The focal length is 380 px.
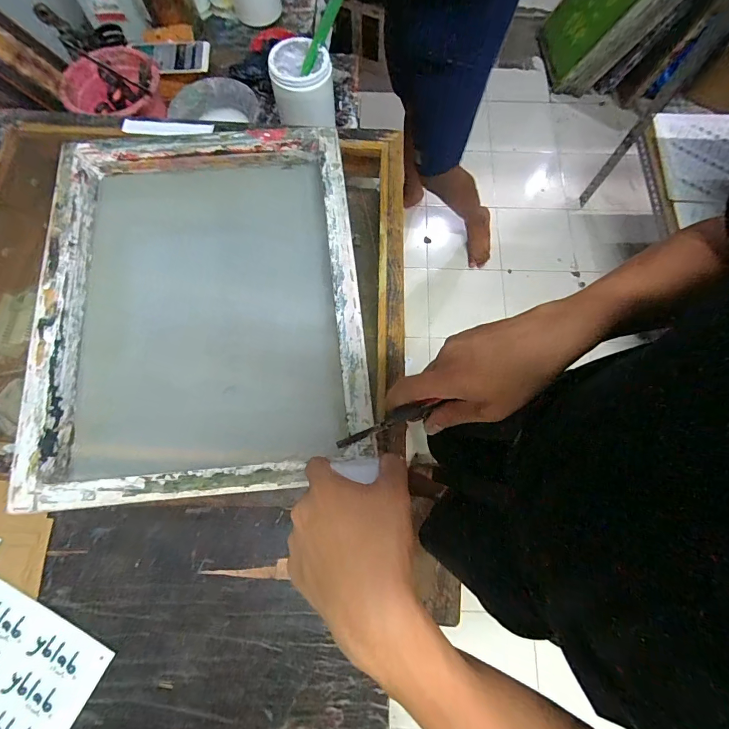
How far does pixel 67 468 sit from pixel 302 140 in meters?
0.472

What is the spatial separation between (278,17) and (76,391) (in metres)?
0.898

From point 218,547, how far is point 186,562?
47 millimetres

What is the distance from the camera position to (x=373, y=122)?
1297 millimetres

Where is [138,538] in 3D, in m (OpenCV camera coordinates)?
(-0.312, 0.239, 0.527)

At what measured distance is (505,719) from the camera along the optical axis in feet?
0.727

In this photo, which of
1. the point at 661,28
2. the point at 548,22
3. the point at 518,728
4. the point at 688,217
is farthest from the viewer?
the point at 548,22

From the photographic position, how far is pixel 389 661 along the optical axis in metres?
0.211

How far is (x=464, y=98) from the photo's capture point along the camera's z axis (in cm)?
98.6

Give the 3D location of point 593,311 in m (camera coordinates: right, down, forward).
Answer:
(0.177, -0.041, 0.288)

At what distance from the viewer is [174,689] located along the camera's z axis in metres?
0.488

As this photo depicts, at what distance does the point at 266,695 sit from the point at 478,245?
4.783ft

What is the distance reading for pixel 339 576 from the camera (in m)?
0.233

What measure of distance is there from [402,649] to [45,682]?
1.838ft

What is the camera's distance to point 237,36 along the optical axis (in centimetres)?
80.4

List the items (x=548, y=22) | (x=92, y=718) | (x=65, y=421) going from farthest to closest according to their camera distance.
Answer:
1. (x=548, y=22)
2. (x=92, y=718)
3. (x=65, y=421)

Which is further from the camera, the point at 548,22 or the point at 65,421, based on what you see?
the point at 548,22

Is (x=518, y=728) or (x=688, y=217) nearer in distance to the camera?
(x=518, y=728)

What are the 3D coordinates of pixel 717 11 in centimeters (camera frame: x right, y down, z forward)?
(116.9, -117.1, 121.1)

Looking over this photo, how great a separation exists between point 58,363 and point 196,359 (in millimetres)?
135

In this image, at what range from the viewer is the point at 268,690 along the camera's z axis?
1.591ft

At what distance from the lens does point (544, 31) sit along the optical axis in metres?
1.627

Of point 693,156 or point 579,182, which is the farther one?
point 579,182
